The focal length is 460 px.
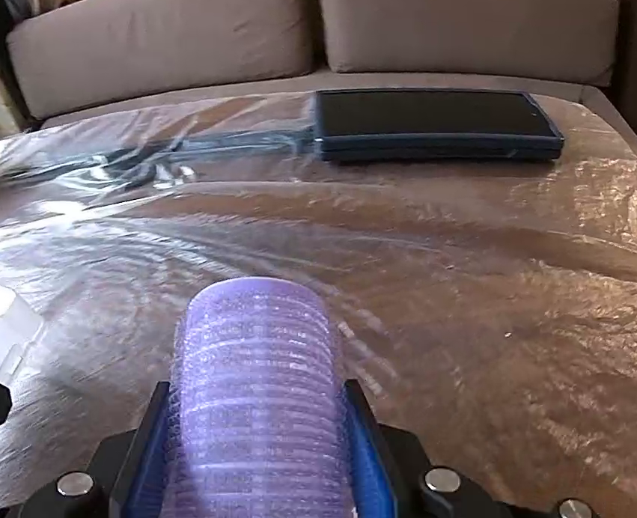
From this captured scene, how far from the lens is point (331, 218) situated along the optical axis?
232 mm

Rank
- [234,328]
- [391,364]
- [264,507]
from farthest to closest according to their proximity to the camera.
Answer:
[391,364] > [234,328] > [264,507]

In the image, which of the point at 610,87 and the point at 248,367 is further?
the point at 610,87

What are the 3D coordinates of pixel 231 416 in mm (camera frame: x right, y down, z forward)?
(-17, 31, 86)

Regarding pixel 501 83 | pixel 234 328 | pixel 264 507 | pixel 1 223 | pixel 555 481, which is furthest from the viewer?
pixel 501 83

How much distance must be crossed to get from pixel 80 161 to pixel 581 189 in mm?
330

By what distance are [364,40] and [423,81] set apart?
0.653 feet

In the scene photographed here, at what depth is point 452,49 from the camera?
3.887 feet

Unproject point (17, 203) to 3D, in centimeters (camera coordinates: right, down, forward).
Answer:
(-20.5, -4.1, 26.7)

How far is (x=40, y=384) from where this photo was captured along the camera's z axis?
176 millimetres

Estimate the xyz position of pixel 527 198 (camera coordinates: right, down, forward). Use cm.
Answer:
(11.7, -3.4, 23.6)

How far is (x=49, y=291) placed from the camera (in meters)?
0.21

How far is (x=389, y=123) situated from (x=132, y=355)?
0.615 feet

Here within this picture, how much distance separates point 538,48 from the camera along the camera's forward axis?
1.16 metres

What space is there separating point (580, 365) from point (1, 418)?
228mm

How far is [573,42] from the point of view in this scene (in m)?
1.13

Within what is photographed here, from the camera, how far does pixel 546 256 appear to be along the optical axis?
208 mm

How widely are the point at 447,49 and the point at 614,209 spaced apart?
1.13 m

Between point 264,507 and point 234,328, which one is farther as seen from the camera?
point 234,328

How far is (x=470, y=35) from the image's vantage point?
1.15 metres

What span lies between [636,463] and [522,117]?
21.0cm

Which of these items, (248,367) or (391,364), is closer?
(248,367)

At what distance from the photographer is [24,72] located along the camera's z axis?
45.98 inches
